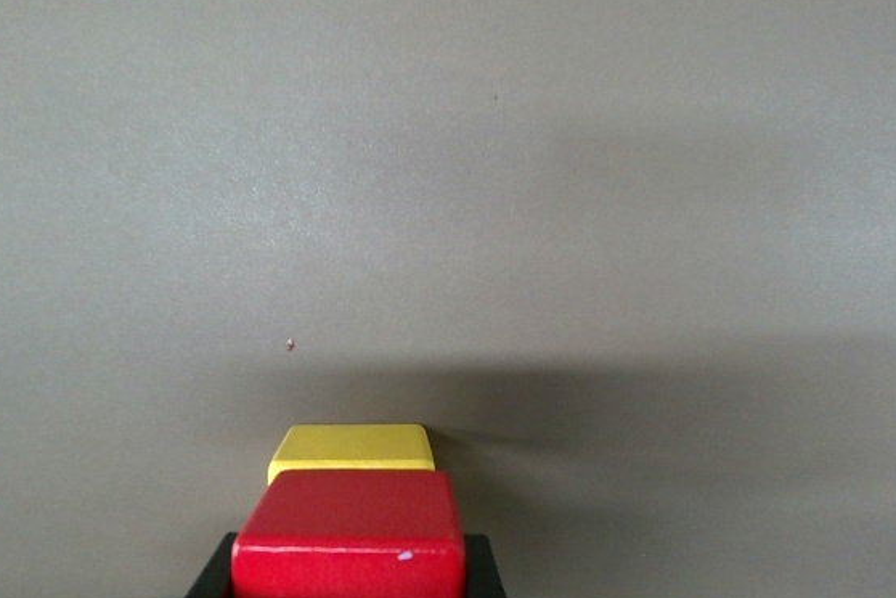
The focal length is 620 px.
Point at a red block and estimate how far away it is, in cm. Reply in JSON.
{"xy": [347, 558], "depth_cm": 13.2}
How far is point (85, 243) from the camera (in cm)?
21.9
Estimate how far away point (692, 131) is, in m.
0.219
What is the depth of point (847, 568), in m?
0.237
